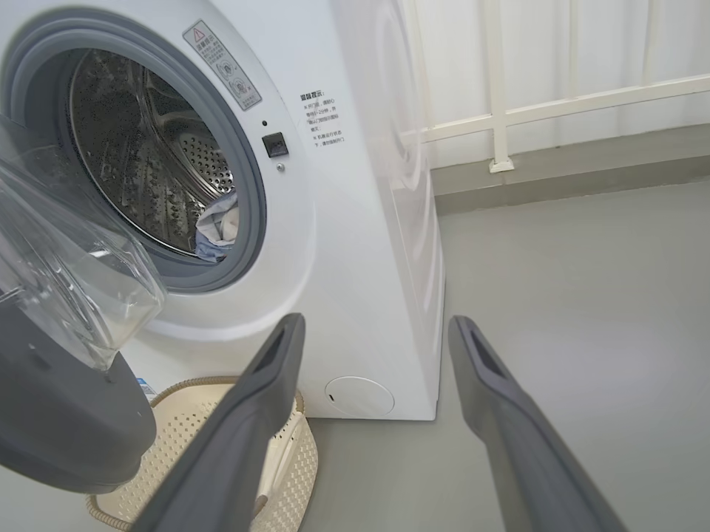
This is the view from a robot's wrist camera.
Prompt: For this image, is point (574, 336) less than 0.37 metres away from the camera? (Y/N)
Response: N

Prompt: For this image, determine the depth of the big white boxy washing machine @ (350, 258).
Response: The depth is 0.383 metres.

